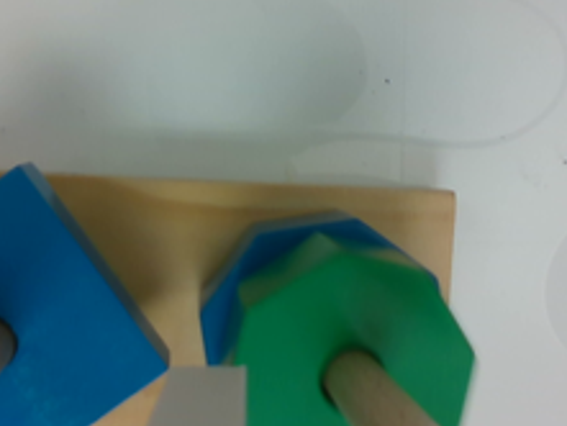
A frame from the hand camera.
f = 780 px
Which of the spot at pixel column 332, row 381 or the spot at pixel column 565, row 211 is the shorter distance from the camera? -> The spot at pixel column 332, row 381.
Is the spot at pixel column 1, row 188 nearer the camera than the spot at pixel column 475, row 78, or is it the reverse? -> The spot at pixel column 1, row 188.
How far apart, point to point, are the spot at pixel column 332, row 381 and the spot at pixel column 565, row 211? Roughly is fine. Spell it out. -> Fourteen centimetres.
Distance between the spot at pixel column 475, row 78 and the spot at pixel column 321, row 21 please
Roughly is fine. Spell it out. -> Six centimetres.
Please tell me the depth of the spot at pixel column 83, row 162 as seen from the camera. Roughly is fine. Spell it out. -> Twenty-six centimetres.
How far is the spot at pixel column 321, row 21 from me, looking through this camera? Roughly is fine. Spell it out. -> Twenty-seven centimetres.
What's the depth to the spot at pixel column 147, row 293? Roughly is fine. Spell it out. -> Twenty-five centimetres.
